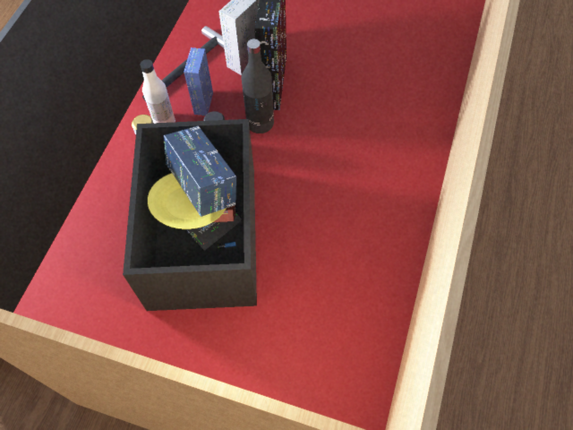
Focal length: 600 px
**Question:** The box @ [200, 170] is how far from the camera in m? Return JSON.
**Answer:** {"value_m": 1.27}

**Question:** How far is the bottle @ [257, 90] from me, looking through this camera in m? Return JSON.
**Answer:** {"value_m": 1.49}

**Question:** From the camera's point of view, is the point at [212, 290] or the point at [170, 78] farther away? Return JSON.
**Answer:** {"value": "point at [170, 78]"}

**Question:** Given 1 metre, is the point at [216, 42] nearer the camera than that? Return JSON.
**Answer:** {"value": false}

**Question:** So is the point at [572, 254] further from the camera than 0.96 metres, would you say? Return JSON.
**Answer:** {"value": true}

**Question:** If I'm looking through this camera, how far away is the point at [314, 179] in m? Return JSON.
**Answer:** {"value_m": 1.57}

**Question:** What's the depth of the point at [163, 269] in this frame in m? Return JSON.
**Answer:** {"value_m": 1.22}

